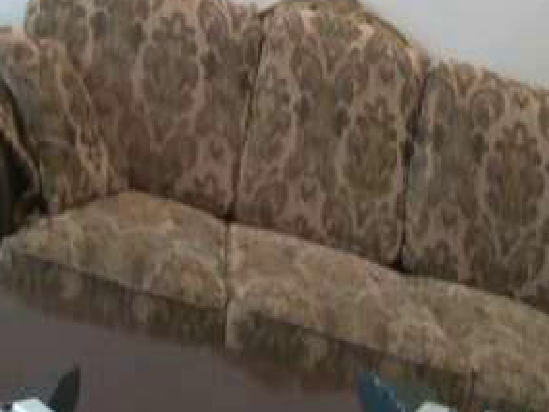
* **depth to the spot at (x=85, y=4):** 189 cm.
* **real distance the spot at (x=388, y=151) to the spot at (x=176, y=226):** 74 cm.
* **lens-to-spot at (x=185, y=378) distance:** 87 cm.
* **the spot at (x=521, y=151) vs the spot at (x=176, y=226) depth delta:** 38 cm.
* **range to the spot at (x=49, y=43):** 161 cm.
